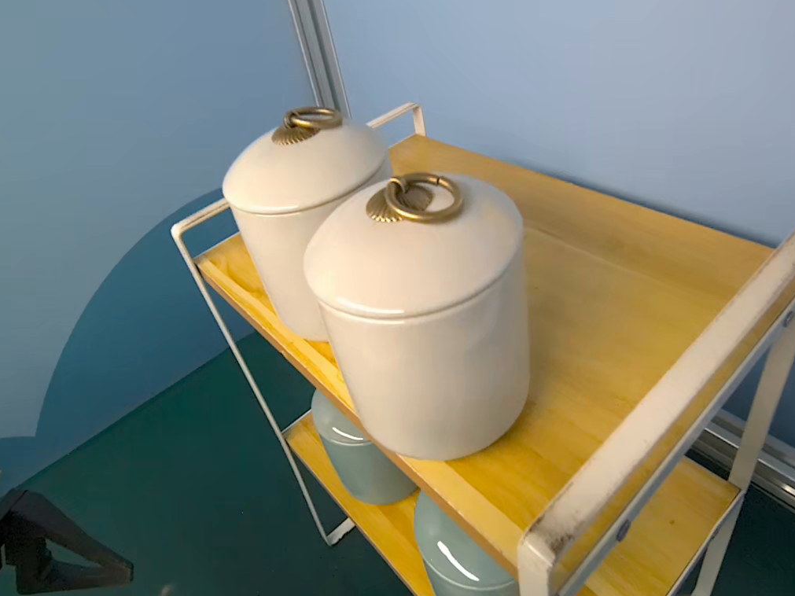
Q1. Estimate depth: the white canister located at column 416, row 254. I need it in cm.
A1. 15.7 cm

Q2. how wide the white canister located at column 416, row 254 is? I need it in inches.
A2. 2.6 in

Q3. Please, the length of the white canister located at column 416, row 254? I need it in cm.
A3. 9.3 cm

